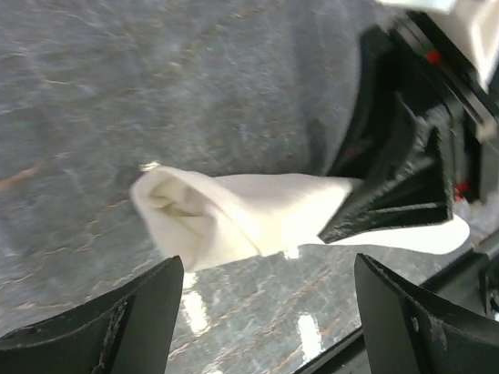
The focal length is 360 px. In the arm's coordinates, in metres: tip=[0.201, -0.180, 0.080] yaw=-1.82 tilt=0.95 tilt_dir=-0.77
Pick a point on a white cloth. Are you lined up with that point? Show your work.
White cloth: pixel (213, 222)
Where the gripper would land if it went straight down: (232, 252)
Offset right in the image ≈ -0.010 m
Offset up in the image ≈ 0.016 m
Image right, in the arm's axes = (cos(yaw), sin(yaw)) = (cos(-1.82), sin(-1.82)) = (-0.247, -0.969)
Image up, in the arm's axes = (-sin(yaw), cos(yaw)) = (0.969, -0.247)
Move = offset right × image right + offset up × image up = -0.010 × (-0.247, -0.969) + 0.016 × (0.969, -0.247) = (0.018, 0.006) m
Goal = tip + move = (0.201, -0.180) + (0.018, 0.006) = (0.219, -0.174) m
Distance to move = √(0.018² + 0.006²) = 0.019 m
Lined up (within 0.02 m)? 0.019 < 0.02, so yes
